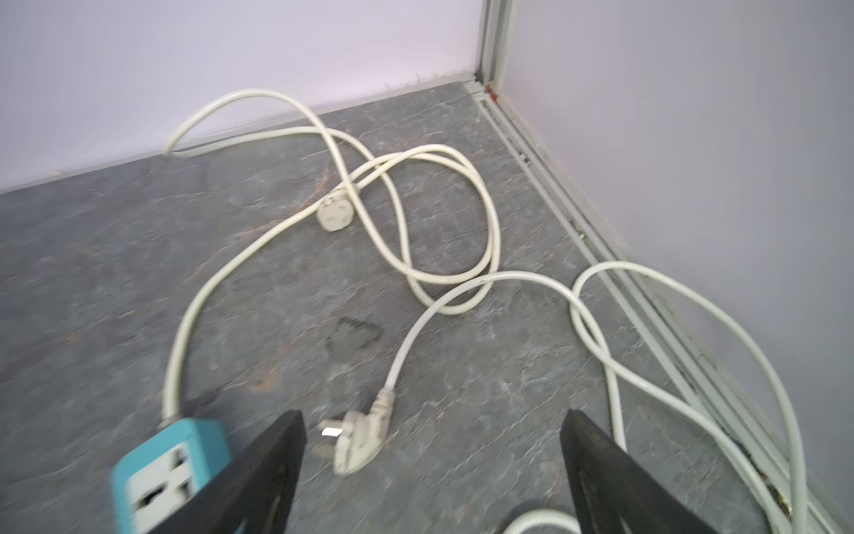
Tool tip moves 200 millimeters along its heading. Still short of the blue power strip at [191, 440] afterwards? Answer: nope
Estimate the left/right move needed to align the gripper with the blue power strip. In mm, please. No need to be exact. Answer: 153 millimeters left
